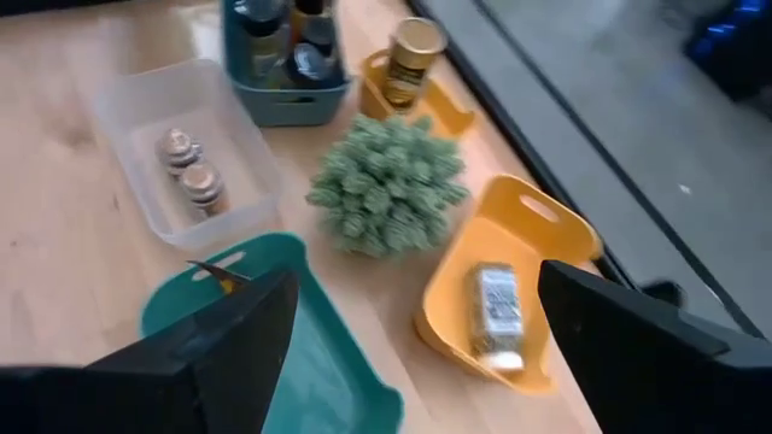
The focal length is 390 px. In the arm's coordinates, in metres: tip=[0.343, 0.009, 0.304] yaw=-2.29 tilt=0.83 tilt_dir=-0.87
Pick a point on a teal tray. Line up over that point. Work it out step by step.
Teal tray: at (333, 398)
Going straight down, the gripper lands at: (339, 373)
Offset right in the picture ≈ -0.004 m
Offset up in the picture ≈ -0.022 m
Picture right, in the arm's axes = (cos(yaw), sin(yaw)) = (cos(-2.29), sin(-2.29)) = (-0.659, -0.752)
Picture up, in the arm's axes = (-sin(yaw), cos(yaw)) = (0.752, -0.659)
Move = offset right · picture right + offset up · picture up = -0.004 · (-0.659, -0.752) + (-0.022) · (0.752, -0.659) = (-0.014, 0.018) m
Goal = tip + move = (0.343, 0.009) + (-0.014, 0.018) = (0.329, 0.027) m
Length of the move = √((-0.014)² + 0.018²) = 0.023 m
Lined up to begin with (within 0.02 m)? 0.023 ≥ 0.02, so no
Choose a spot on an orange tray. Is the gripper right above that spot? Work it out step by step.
Orange tray: at (521, 230)
Going straight down, the gripper lands at: (339, 373)
Offset right in the picture ≈ 0.216 m
Offset up in the picture ≈ 0.169 m
Picture right, in the arm's axes = (cos(yaw), sin(yaw)) = (cos(-2.29), sin(-2.29)) = (-0.659, -0.752)
Picture up, in the arm's axes = (-sin(yaw), cos(yaw)) = (0.752, -0.659)
Move = offset right · picture right + offset up · picture up = 0.216 · (-0.659, -0.752) + 0.169 · (0.752, -0.659) = (-0.015, -0.274) m
Goal = tip + move = (0.343, 0.009) + (-0.015, -0.274) = (0.328, -0.265) m
Length of the move = √((-0.015)² + (-0.274)²) = 0.274 m
Lined up (within 0.02 m)? 0.274 ≥ 0.02, so no
